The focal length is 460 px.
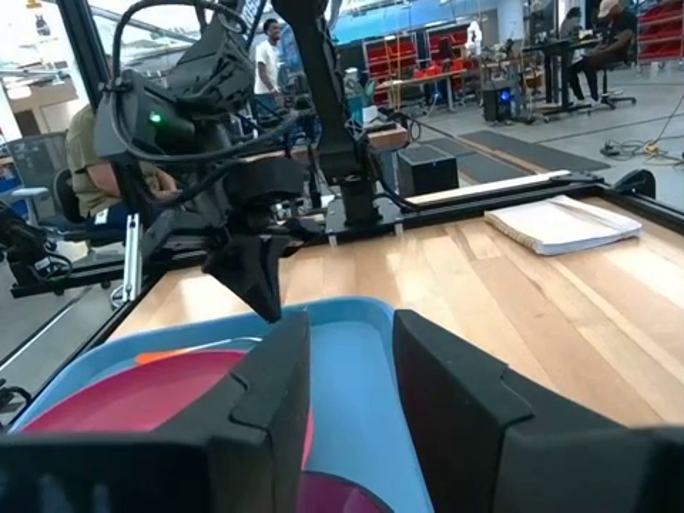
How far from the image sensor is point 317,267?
678 mm

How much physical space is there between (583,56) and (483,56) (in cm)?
96.1

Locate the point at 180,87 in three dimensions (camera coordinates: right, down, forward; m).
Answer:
(-0.142, -0.147, 0.391)

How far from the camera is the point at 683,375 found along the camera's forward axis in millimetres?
353

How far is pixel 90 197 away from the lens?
2141 millimetres

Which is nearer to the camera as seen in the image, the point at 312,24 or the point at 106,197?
the point at 312,24

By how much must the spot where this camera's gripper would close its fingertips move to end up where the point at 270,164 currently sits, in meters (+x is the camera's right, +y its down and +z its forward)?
(-0.064, -0.095, 0.273)

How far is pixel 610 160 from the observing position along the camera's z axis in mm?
3446

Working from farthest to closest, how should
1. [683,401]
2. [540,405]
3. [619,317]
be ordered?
[619,317] > [683,401] > [540,405]

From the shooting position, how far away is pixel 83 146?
6.721 ft

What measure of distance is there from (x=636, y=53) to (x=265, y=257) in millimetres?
5526

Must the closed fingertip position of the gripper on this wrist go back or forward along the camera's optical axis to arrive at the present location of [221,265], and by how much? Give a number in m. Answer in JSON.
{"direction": "forward", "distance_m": 0.290}

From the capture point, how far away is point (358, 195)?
0.752 metres

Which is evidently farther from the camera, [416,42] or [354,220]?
[416,42]

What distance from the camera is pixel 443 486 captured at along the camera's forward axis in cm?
7.8

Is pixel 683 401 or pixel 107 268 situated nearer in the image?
pixel 683 401

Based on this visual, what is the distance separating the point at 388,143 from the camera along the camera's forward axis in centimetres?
204.1

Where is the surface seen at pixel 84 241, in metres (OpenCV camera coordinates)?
(-1.258, -0.073, 2.162)

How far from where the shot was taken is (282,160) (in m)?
0.387

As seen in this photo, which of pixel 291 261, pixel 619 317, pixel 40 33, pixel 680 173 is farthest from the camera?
pixel 40 33

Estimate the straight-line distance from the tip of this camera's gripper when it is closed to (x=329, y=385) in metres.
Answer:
0.311

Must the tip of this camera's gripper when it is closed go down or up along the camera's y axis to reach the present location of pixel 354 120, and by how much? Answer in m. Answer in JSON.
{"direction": "up", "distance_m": 0.223}

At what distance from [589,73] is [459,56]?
130.2 centimetres

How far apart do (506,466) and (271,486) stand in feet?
0.096

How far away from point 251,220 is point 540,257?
374 millimetres

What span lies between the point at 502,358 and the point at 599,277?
183mm

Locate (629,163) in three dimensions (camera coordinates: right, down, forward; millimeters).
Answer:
(2066, -675, 3427)
